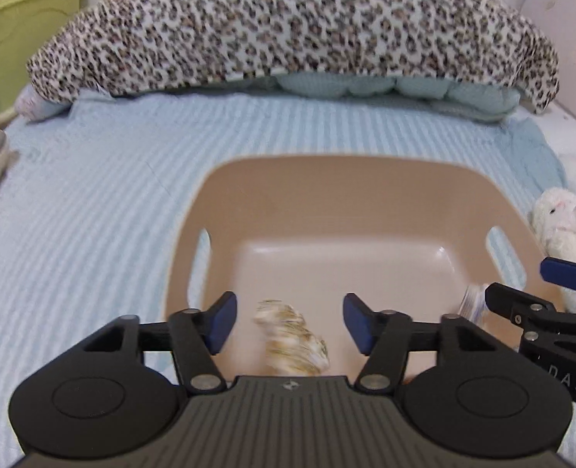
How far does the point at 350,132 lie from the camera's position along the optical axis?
52.9 centimetres

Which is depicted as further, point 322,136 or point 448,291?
point 322,136

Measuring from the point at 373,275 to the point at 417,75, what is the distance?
51.1 centimetres

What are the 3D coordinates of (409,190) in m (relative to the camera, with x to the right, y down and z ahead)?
(0.133, -0.047, 0.293)

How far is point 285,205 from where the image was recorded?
307 mm

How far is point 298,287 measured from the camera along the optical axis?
30.2cm

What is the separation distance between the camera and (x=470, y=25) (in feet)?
1.41

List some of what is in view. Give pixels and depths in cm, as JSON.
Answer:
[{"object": "tan basket", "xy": [368, 178], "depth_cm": 28.4}]

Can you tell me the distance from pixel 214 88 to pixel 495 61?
69.4 cm

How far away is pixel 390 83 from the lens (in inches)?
24.90

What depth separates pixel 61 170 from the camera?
1.380 ft

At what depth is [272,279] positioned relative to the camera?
1.014ft

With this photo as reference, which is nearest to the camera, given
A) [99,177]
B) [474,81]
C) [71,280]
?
[71,280]

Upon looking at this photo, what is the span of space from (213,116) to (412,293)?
49.9cm

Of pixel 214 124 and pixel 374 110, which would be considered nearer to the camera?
pixel 214 124

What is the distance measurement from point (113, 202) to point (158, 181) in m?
0.08

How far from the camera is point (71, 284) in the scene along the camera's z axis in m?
0.28

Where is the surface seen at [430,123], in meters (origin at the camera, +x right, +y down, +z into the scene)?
(0.332, -0.256, 0.577)
